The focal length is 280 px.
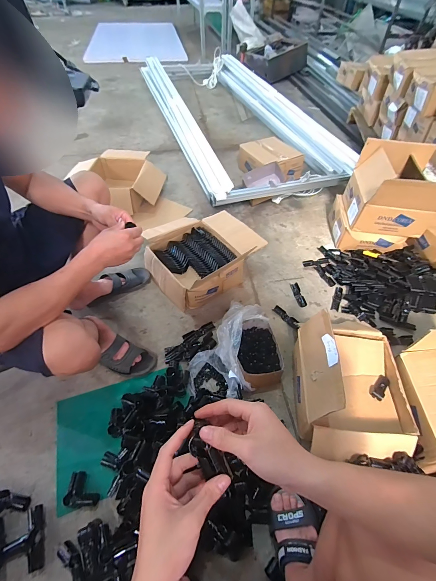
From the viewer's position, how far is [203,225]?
1.266m

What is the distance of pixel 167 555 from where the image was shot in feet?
0.861

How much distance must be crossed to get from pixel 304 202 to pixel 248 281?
70.0 centimetres

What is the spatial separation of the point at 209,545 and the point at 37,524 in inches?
16.88

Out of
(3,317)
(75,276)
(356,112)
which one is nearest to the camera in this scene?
(3,317)

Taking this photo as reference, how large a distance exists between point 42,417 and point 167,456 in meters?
0.739

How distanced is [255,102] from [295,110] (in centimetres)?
52.8

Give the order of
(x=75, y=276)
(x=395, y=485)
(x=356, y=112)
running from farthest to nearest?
(x=356, y=112)
(x=75, y=276)
(x=395, y=485)

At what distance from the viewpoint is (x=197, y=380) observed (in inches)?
35.78

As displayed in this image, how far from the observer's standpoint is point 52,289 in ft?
1.932

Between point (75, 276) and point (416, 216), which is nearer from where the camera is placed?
point (75, 276)

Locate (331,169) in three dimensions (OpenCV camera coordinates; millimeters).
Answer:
(659, -689, 1638)

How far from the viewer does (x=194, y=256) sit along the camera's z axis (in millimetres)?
1176

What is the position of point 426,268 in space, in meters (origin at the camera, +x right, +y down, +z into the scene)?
(0.884, -0.090, 1.156)

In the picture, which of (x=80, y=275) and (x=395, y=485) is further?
(x=80, y=275)

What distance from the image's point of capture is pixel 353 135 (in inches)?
78.85

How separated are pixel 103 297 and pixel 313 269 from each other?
913 millimetres

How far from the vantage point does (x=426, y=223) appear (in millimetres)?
1177

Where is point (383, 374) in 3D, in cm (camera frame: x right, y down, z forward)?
(52.5, 26.6, 84.2)

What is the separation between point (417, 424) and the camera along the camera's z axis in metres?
0.722

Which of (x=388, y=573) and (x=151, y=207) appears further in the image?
(x=151, y=207)

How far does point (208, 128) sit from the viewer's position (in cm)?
230.7

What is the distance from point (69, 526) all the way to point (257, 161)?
1789 millimetres
